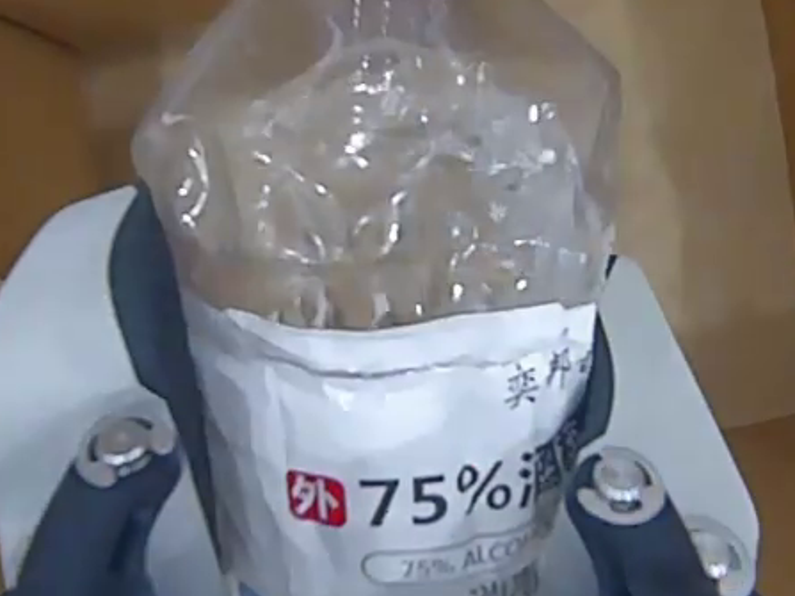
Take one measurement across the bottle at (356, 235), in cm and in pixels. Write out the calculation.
True span ≈ 5.3 cm
Edge pixels: (163, 225), (609, 249)
Span in the image = √((609 - 163)² + (249 - 225)²) = 447 px
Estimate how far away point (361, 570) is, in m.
0.11
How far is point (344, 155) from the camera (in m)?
0.09
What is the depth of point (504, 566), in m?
0.11
